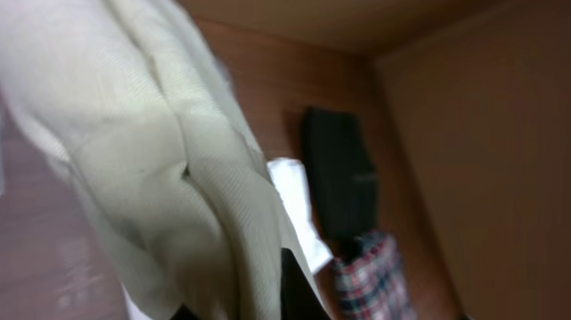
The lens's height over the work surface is 0.36 m.
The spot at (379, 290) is 0.05 m above the work surface.
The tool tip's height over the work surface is 0.29 m.
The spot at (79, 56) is 0.25 m above the work surface.
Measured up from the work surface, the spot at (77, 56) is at 0.25 m.
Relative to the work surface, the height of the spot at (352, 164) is 0.04 m.
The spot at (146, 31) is 0.26 m above the work surface.
